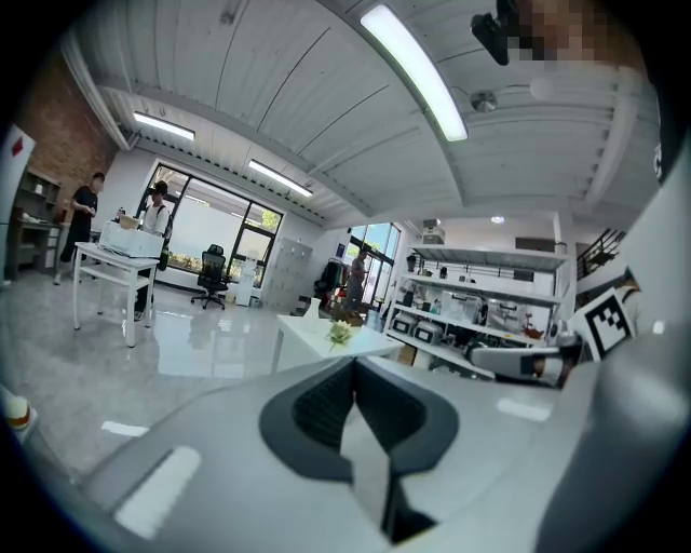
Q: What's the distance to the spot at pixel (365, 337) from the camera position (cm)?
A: About 111.9 cm from the camera.
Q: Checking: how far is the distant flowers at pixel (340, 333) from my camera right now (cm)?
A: Around 87.5 cm.
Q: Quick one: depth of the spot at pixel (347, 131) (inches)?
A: It's roughly 62.5 in from the lens.
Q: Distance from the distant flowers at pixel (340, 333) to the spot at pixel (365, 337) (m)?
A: Roughly 0.319 m.
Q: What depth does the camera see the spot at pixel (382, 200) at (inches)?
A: Somewhere near 117.5 in.
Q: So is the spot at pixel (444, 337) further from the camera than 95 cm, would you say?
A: Yes.
